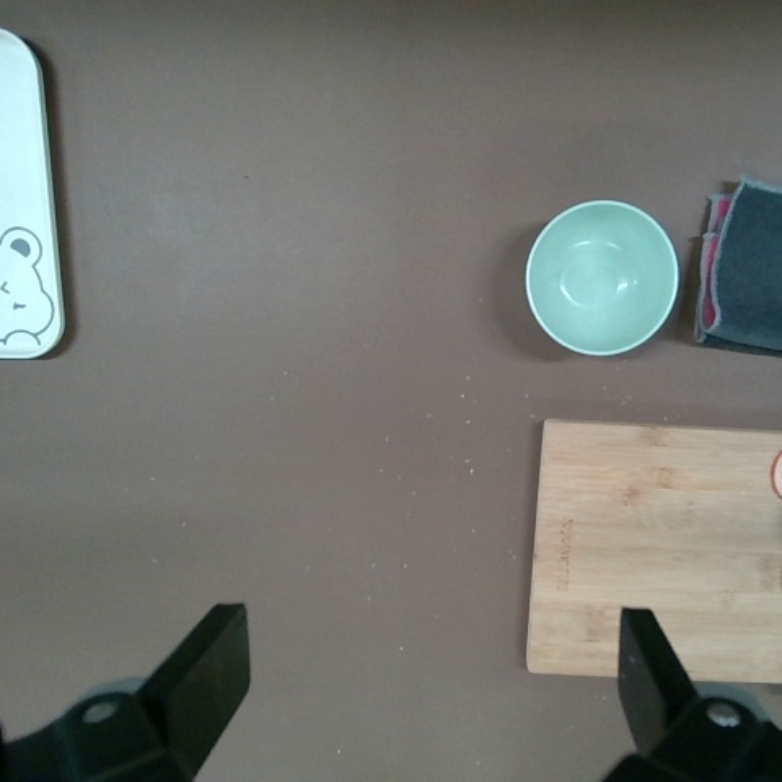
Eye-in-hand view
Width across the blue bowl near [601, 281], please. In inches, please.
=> 4.7 in or so.
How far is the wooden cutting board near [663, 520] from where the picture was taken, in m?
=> The wooden cutting board near [663, 520] sits about 0.561 m away.
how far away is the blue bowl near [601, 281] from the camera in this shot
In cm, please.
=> The blue bowl near [601, 281] sits about 53.3 cm away.
